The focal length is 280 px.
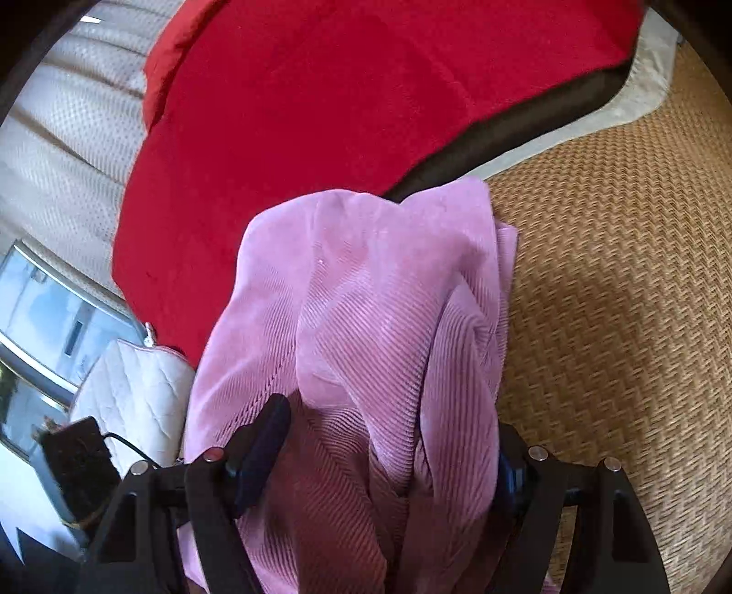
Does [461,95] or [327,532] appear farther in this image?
[461,95]

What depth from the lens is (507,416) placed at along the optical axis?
124 millimetres

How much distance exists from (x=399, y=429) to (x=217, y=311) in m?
0.605

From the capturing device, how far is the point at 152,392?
1.881 feet

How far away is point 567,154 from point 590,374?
205 mm

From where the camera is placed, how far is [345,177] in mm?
349

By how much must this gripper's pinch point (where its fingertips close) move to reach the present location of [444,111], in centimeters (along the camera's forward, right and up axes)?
(12.9, 8.7, 28.6)

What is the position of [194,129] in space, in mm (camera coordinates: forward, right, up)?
(389, -356, 388)

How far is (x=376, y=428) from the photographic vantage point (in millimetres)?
85

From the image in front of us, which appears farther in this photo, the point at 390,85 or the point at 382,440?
the point at 390,85

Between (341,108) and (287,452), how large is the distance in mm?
394

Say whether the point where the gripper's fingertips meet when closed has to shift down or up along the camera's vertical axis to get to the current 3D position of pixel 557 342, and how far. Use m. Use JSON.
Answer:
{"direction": "up", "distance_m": 0.025}

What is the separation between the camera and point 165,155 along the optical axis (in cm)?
44.3

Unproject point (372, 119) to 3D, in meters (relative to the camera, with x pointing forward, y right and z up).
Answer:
(0.295, 0.003, 0.260)

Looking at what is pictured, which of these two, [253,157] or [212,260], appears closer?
[253,157]

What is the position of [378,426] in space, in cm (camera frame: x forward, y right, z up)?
(8.5, 0.3, -3.3)

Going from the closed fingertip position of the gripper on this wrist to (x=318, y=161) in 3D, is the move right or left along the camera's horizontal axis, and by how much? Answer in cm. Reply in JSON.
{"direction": "left", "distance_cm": 7.5}

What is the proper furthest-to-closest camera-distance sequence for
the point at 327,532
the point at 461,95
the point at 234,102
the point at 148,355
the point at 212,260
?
the point at 148,355 > the point at 212,260 > the point at 234,102 > the point at 461,95 > the point at 327,532

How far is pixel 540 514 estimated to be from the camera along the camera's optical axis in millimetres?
45

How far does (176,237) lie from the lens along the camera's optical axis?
0.535 meters

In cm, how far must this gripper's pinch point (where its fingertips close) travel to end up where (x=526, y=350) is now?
8.5

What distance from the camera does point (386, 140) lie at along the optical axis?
30.3cm

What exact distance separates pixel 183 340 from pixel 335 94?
0.734m

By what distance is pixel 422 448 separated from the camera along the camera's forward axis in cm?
8.0

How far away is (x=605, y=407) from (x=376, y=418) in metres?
0.104

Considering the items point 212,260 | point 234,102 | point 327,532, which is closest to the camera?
point 327,532

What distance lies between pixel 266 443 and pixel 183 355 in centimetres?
77.1
